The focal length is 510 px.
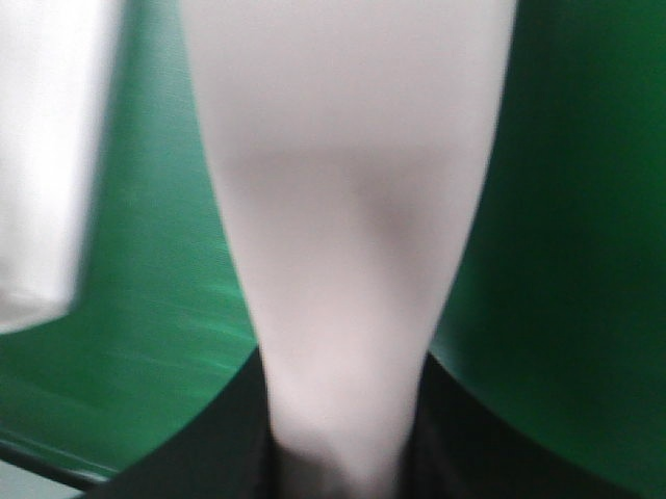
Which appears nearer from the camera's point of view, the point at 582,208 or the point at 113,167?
the point at 582,208

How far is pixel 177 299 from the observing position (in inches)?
9.24

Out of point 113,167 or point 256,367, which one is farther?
point 113,167

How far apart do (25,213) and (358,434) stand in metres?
0.205

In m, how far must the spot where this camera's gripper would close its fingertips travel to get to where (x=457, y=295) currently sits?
0.092

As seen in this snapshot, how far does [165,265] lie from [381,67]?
181 millimetres

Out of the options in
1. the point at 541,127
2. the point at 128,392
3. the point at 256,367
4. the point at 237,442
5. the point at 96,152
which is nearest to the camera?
the point at 237,442

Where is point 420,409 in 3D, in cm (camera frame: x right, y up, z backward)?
(1.4, -2.8, -8.1)

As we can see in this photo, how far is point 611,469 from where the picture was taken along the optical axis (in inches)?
8.83

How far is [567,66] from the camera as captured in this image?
0.164 m

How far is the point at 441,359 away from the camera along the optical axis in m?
0.225

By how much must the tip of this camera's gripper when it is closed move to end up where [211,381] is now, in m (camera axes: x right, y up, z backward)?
(-0.058, -0.041, -0.128)

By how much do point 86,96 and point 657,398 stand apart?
24.9cm

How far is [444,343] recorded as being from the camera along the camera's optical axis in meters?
0.220

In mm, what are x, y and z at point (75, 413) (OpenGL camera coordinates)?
(-123, -87, -249)

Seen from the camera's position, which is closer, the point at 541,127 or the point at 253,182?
the point at 253,182

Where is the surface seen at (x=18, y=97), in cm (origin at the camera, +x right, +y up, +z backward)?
(-13.0, 5.6, -21.6)

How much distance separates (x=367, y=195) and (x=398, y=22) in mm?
24

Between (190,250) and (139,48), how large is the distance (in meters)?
0.083

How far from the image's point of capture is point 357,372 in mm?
81

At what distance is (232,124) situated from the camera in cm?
7.9

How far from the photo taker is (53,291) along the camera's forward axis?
23.8 cm

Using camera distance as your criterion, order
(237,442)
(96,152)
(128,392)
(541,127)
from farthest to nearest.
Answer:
1. (128,392)
2. (96,152)
3. (541,127)
4. (237,442)

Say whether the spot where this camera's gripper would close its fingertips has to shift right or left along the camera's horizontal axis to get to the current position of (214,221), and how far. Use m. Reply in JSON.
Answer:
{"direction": "left", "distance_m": 0.050}

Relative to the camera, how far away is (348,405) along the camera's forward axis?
8.2 centimetres

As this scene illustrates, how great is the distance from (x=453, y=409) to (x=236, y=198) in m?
0.047

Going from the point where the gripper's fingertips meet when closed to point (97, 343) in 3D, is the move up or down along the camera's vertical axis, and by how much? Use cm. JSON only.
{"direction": "down", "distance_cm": 2.0}
